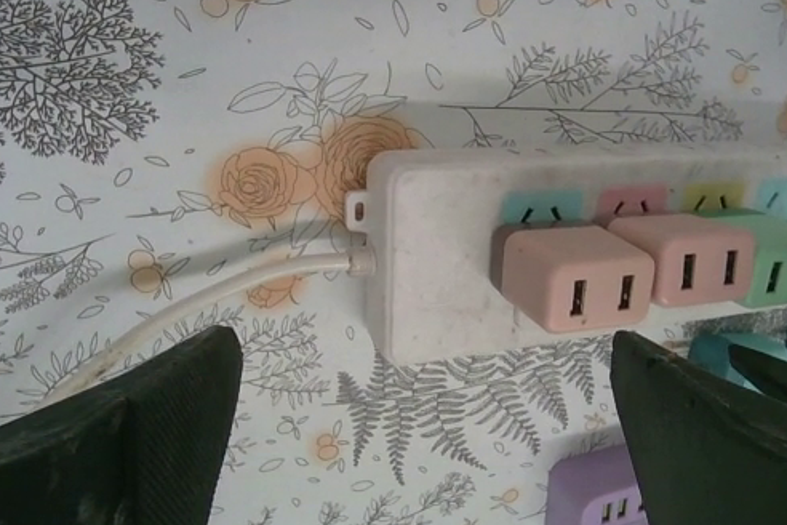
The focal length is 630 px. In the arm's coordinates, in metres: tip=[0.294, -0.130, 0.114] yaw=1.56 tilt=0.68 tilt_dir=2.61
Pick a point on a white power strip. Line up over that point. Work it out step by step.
White power strip: pixel (429, 208)
Going straight down, the gripper lands at: (325, 237)
Offset right in the picture ≈ 0.031 m
Offset up in the picture ≈ 0.014 m
Picture right, in the arm's axes = (cos(yaw), sin(yaw)) = (cos(1.56), sin(1.56)) = (0.011, 1.000)
Picture up, in the arm's axes = (-sin(yaw), cos(yaw)) = (-1.000, 0.011)
Move = offset right × picture right + offset up × picture up = 0.031 × (0.011, 1.000) + 0.014 × (-1.000, 0.011) = (-0.014, 0.031) m
Target = tip + move = (0.294, -0.130) + (-0.014, 0.031) = (0.280, -0.099) m
Length of the move = √((-0.014)² + 0.031²) = 0.034 m
Lined up before the move (within 0.02 m)? 0.034 ≥ 0.02, so no
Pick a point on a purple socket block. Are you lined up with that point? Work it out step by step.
Purple socket block: pixel (595, 517)
Going straight down, the gripper lands at: (325, 237)
Offset right in the picture ≈ 0.124 m
Offset up in the picture ≈ -0.150 m
Picture right, in the arm's axes = (cos(yaw), sin(yaw)) = (cos(1.56), sin(1.56)) = (0.011, 1.000)
Picture up, in the arm's axes = (-sin(yaw), cos(yaw)) = (-1.000, 0.011)
Move = offset right × picture right + offset up × picture up = 0.124 × (0.011, 1.000) + (-0.150) × (-1.000, 0.011) = (0.151, 0.122) m
Target = tip + move = (0.294, -0.130) + (0.151, 0.122) = (0.445, -0.008) m
Length of the move = √(0.151² + 0.122²) = 0.194 m
Lined up (within 0.02 m)? 0.194 ≥ 0.02, so no
